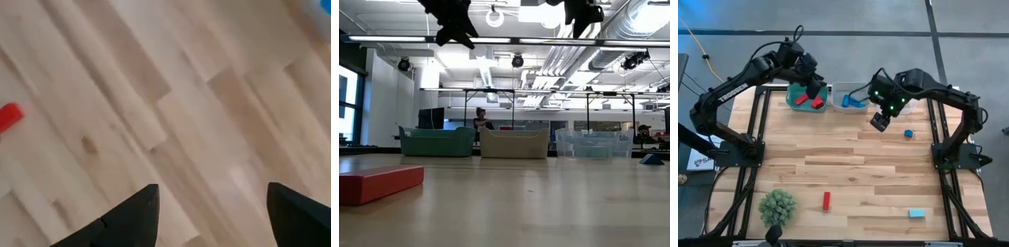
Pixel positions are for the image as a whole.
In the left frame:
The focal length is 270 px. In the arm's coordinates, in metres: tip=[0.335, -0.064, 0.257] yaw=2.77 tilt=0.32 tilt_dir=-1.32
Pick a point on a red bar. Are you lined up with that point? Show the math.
Red bar: pixel (0, 120)
Spot straight below the gripper: (235, 142)
Offset right in the image ~ -0.353 m
Offset up in the image ~ 0.030 m
Image right, in the arm's axes = (cos(yaw), sin(yaw)) = (cos(2.77), sin(2.77)) = (-0.932, 0.363)
Image up, in the arm's axes = (-sin(yaw), cos(yaw)) = (-0.363, -0.932)
Move = offset right * image right + offset up * image up = -0.353 * (-0.932, 0.363) + 0.030 * (-0.363, -0.932) = (0.318, -0.156) m
Goal = tip + move = (0.335, -0.064) + (0.318, -0.156) = (0.653, -0.220) m
Length of the move = sqrt(0.318**2 + (-0.156)**2) = 0.354 m
Lined up (within 0.02 m)? 0.354 >= 0.02, so no
